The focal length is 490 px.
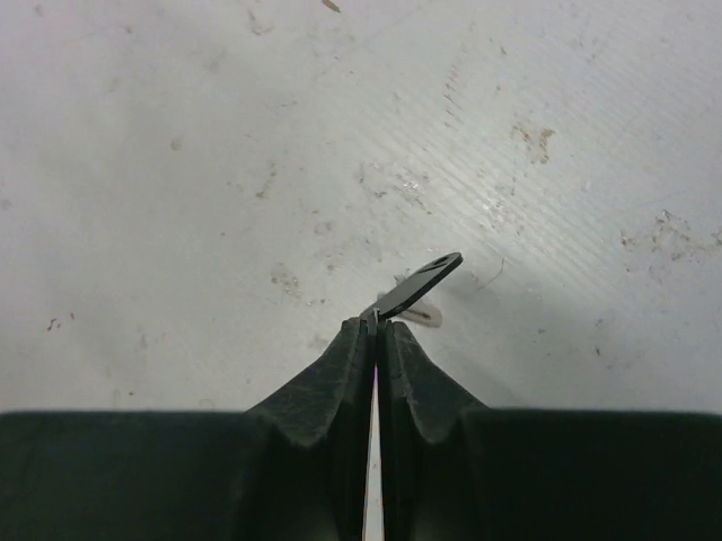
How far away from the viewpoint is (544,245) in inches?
8.19

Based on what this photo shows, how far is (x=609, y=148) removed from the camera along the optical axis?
20.1cm

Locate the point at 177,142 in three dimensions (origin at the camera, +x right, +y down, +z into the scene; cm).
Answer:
(-9.9, -6.9, 27.0)

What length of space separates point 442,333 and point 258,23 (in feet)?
0.608

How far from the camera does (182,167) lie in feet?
0.880

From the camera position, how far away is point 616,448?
0.031m

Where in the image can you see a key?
(421, 283)

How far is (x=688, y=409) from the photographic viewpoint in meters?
0.188

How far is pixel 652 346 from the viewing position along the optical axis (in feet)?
0.633

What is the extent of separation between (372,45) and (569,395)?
0.185m

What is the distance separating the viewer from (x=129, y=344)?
275 mm

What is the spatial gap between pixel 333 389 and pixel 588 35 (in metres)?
0.198

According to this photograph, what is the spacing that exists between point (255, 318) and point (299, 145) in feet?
0.294

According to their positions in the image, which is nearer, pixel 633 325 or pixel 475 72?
pixel 633 325

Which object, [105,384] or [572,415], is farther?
[105,384]

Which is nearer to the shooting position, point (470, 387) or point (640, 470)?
point (640, 470)

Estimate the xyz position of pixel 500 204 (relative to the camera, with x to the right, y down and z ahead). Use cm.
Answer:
(6.2, -2.9, 21.5)

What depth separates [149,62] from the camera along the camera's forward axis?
0.912 feet
